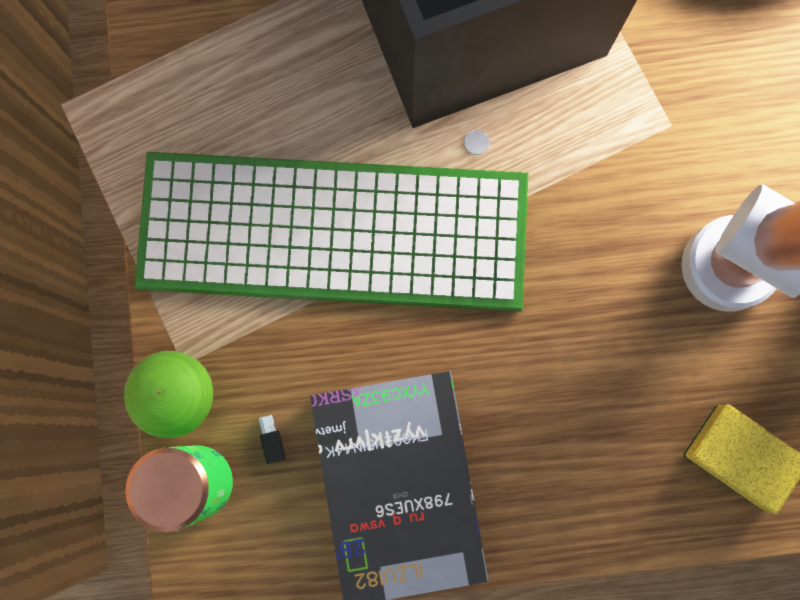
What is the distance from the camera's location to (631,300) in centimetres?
93.8

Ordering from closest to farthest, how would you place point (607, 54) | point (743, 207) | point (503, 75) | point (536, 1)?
point (536, 1), point (743, 207), point (503, 75), point (607, 54)

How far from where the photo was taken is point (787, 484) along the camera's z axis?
88.2 cm

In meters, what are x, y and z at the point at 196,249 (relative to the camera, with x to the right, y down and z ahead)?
(-0.187, -0.046, 0.928)

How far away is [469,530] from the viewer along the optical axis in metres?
0.878

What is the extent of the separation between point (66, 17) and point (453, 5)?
3.057ft

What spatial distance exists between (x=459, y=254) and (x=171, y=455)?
12.38 inches

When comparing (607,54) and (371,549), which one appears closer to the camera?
(371,549)

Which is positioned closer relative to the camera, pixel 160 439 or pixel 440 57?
pixel 440 57

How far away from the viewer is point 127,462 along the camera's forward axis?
1575mm

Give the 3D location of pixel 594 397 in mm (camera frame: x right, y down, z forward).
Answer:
(179, 90, 927)

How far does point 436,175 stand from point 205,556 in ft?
1.334

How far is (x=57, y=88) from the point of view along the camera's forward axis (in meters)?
1.570

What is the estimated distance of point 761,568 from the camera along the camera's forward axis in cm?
155.1

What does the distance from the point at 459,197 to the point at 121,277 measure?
2.775ft

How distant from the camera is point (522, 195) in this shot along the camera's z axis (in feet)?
3.074

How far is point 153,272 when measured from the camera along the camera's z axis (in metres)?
0.926
